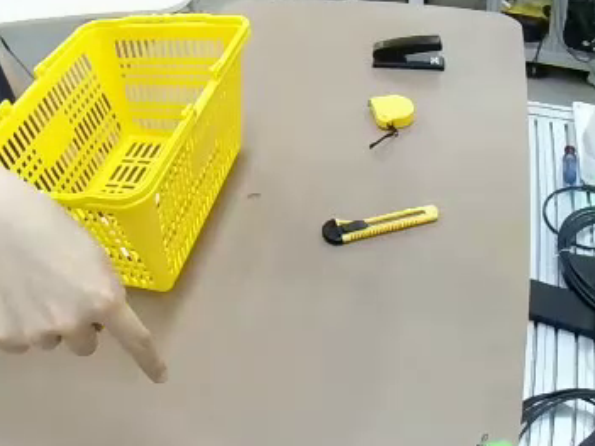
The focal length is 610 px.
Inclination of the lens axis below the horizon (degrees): 46
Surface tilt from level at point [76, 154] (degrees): 85
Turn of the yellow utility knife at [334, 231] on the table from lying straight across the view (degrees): 15
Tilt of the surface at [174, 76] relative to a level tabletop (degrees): 85
